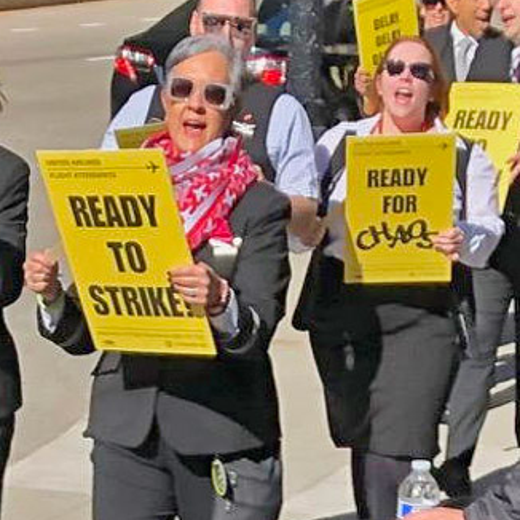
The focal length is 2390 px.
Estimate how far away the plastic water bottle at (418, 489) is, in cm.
511.3
